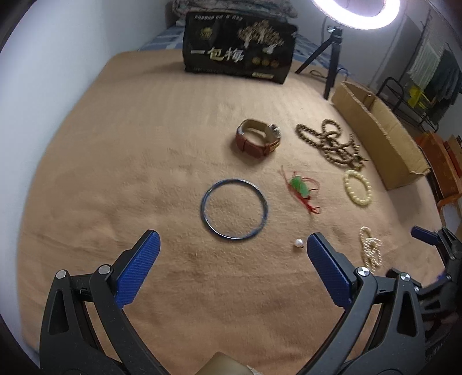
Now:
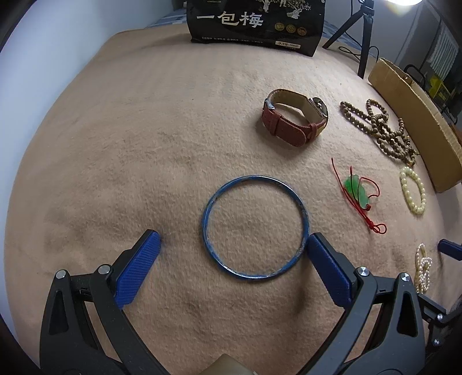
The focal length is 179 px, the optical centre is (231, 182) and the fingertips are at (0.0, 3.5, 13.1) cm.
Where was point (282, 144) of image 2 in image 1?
[248, 157]
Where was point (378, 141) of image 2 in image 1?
[325, 152]
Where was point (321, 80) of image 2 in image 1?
[285, 107]
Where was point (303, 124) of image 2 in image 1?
[262, 144]
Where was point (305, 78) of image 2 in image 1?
[271, 106]
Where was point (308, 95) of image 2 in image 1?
[271, 121]
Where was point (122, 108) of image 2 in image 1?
[135, 128]
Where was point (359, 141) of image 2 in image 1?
[306, 153]
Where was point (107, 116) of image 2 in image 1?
[123, 134]
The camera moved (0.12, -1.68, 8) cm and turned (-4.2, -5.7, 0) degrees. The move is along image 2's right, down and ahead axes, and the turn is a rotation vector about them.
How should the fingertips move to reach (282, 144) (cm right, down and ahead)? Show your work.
Match in image 1: (248, 157)
Lens distortion: too large to triangulate
Depth by eye ≈ 14.0 cm
Right of the camera ≈ 4.2 cm
Down from the camera ≈ -3.1 cm
Offset = (right, down, depth) - fingertips = (4.2, -3.1, 14.0) - (0.0, 3.5, 13.1) = (4.2, -6.6, 0.9) cm
Would closing now pinch that exact spot? no
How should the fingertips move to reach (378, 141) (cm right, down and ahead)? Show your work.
Match in image 1: (325, 152)
Lens distortion: too large to triangulate
Depth by eye ≈ 14.5 cm
Right of the camera ≈ 16.5 cm
Down from the camera ≈ -4.6 cm
Offset = (right, down, depth) - fingertips = (16.5, -4.6, 14.5) - (0.0, 3.5, 13.1) = (16.5, -8.1, 1.4) cm
Would closing now pinch that exact spot? no
